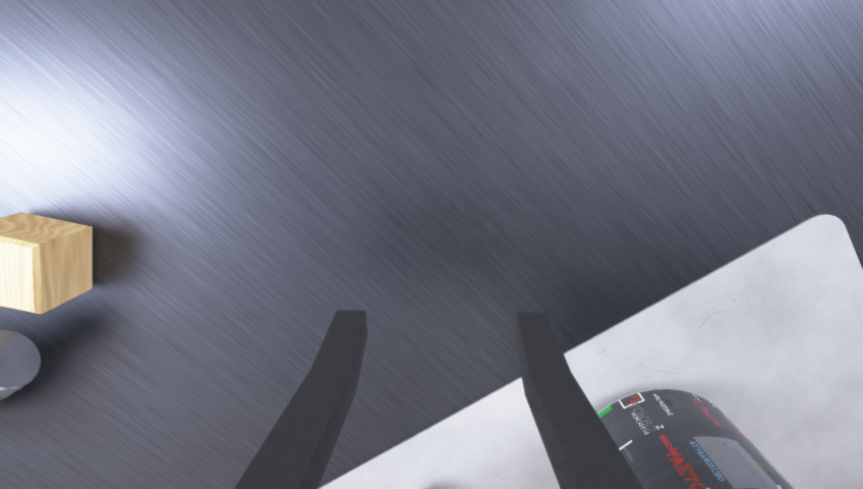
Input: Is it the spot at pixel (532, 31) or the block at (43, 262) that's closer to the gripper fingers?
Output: The jaws are nearer to one of the spot at pixel (532, 31) and the block at (43, 262), namely the spot at pixel (532, 31).
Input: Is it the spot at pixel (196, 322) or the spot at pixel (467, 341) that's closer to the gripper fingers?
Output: The jaws are nearer to one of the spot at pixel (196, 322) and the spot at pixel (467, 341), namely the spot at pixel (467, 341).
